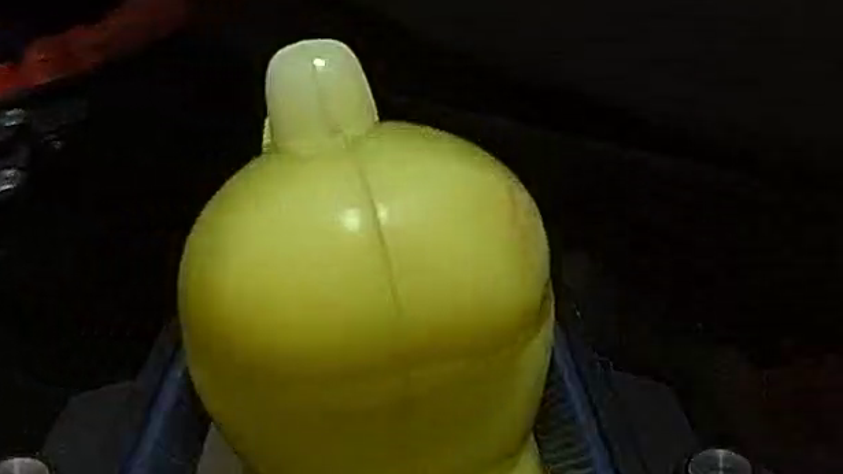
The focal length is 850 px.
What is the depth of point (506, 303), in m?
0.08
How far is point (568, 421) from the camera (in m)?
0.09
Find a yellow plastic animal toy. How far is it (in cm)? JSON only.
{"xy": [366, 259], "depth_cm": 7.9}
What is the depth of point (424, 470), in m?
0.09
